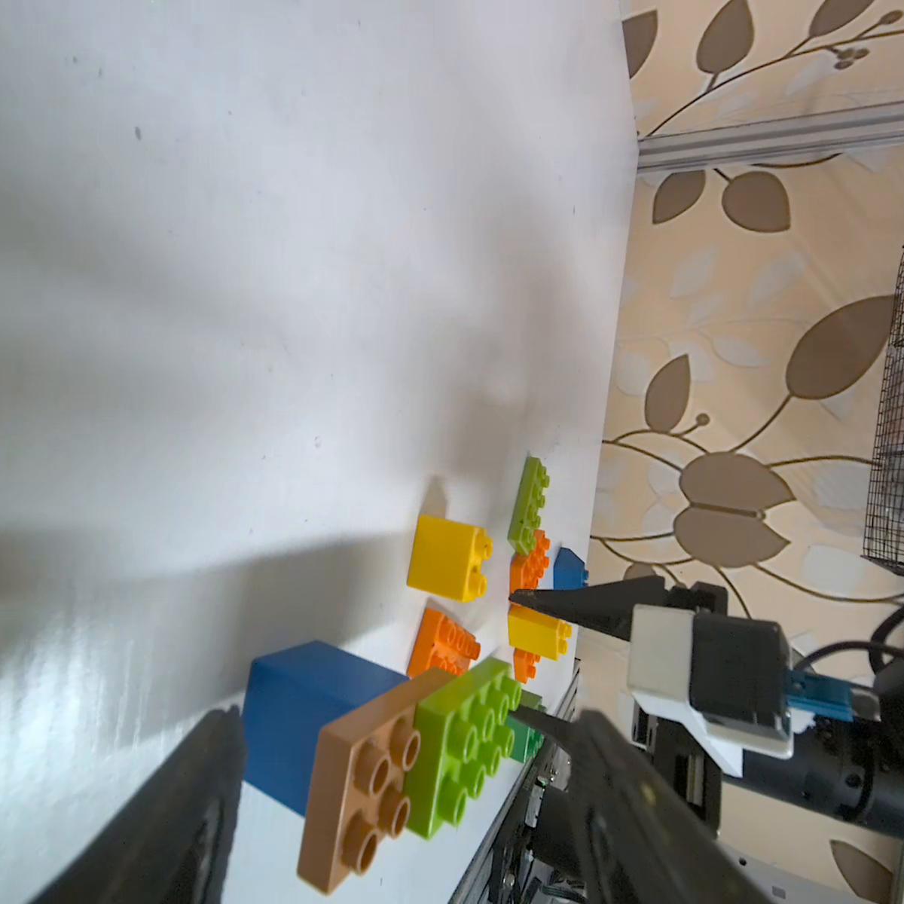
Q1. If you compare how far the yellow brick seen at (451, 548) and the blue brick seen at (311, 682) are from the gripper's fingertips, which one is farther?
A1. The yellow brick.

Q2. gripper right or left of the orange brick seen at (446, 648)?
A2. Left.

Q3. Moving the gripper 200 mm ahead, are its fingertips left short of the orange brick seen at (446, 648)?
A3. No.

